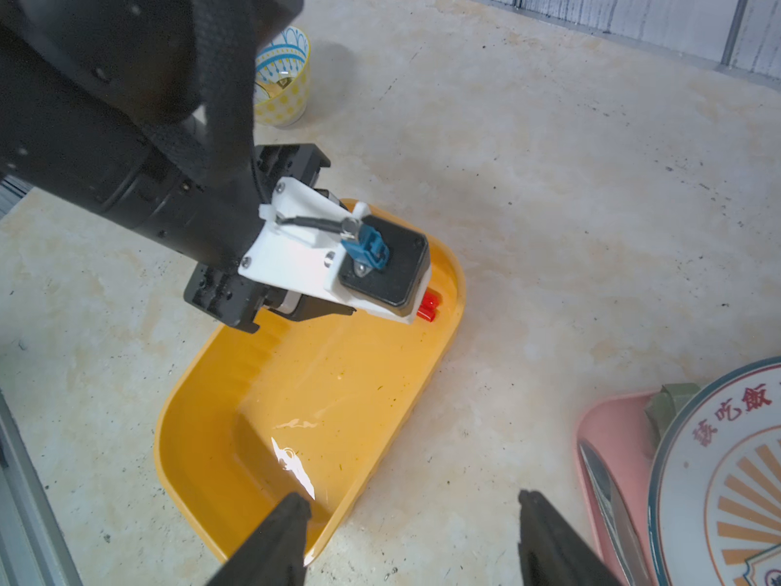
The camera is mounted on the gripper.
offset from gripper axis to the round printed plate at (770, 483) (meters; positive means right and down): [0.213, 0.086]
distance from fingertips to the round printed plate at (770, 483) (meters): 0.241
